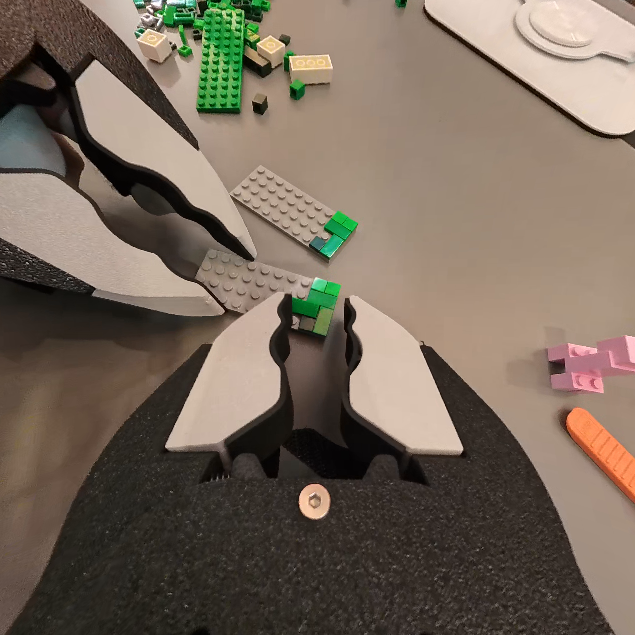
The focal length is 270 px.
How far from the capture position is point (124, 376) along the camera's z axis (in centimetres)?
13.8

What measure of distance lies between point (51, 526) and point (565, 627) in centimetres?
17.7

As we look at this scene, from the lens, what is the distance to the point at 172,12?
0.225 m

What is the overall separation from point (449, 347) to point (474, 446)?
0.102 meters

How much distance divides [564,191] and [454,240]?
0.103 m

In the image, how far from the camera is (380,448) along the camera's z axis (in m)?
0.067

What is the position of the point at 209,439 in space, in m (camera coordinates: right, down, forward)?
(-0.026, 0.029, 0.064)

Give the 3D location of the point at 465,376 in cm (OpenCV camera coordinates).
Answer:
(8.3, 3.3, 15.0)

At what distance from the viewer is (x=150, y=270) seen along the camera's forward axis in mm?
112

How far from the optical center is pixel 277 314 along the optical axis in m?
0.110

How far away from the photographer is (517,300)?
0.550 ft

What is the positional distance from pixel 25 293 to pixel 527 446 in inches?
11.18

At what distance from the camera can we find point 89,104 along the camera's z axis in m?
0.095

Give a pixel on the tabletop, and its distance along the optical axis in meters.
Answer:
(446, 206), 0.187 meters

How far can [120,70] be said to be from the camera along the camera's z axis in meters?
0.101

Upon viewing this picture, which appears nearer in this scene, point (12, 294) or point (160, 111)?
point (160, 111)

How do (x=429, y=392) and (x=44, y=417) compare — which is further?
(x=44, y=417)

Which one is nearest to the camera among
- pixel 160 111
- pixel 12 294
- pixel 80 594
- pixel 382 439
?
pixel 80 594
